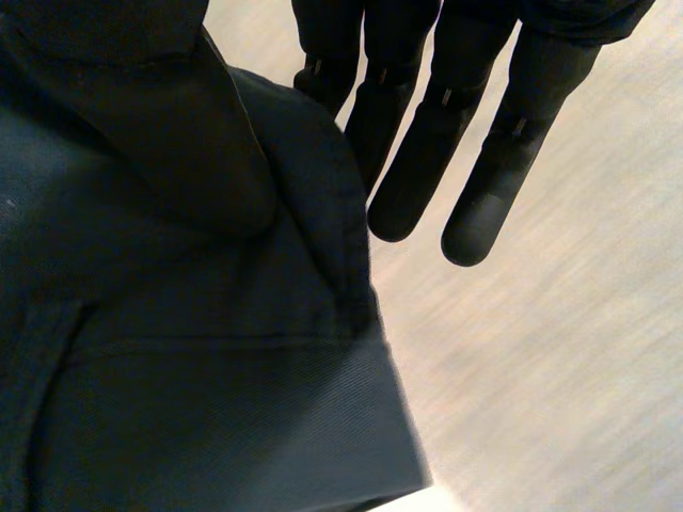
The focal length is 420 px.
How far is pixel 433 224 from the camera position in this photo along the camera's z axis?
1.829ft

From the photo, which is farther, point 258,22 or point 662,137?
point 258,22

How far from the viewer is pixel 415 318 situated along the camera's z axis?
0.570 metres

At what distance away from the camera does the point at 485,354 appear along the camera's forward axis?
551 mm

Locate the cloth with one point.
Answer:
[161, 352]

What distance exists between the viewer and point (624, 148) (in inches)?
19.66

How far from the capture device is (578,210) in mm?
515

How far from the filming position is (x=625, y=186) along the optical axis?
1.645 feet

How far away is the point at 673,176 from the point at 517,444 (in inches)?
15.01

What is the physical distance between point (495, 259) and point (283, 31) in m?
0.431

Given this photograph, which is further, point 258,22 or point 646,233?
point 258,22

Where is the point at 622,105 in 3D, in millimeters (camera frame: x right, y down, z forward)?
(341, -177, 498)

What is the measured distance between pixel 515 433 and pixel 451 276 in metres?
0.221

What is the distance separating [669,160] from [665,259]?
0.117 m

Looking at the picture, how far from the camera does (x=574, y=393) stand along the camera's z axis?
527 mm

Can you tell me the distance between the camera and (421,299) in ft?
1.861

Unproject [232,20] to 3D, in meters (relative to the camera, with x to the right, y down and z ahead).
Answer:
(-0.154, -0.339, 0.610)
